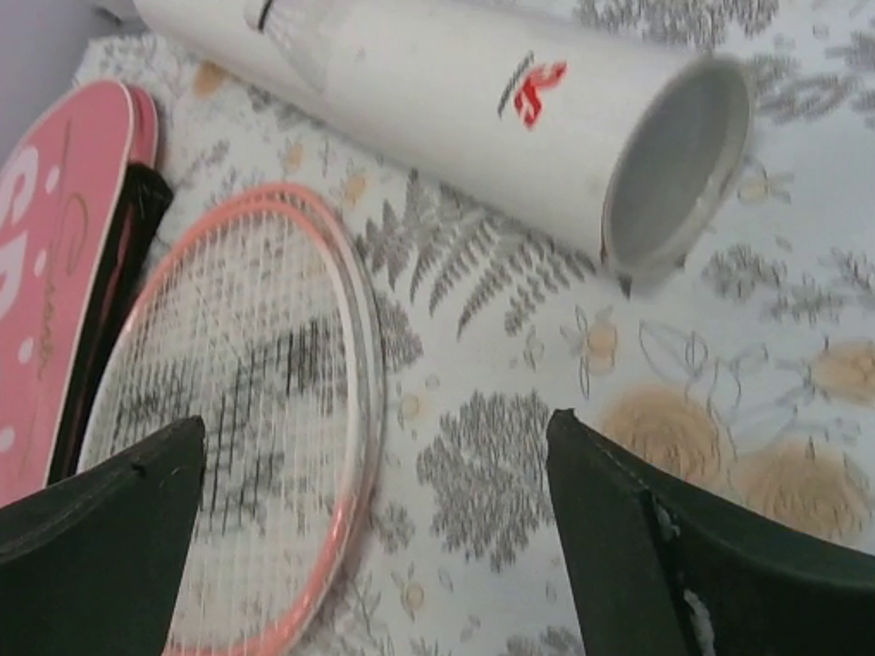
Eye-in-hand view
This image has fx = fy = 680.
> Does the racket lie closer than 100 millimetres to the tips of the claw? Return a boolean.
False
